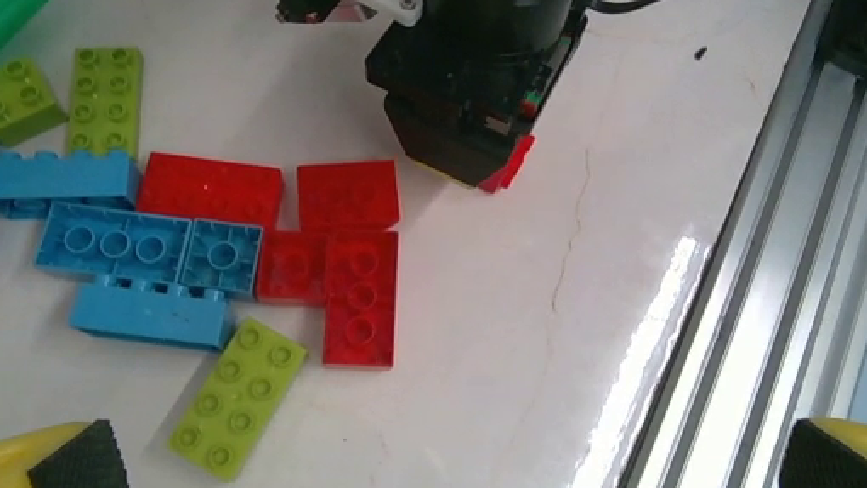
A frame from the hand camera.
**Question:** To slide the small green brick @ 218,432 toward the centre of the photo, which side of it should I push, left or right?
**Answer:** left

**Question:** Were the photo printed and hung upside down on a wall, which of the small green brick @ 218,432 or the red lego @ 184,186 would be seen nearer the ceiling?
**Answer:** the small green brick

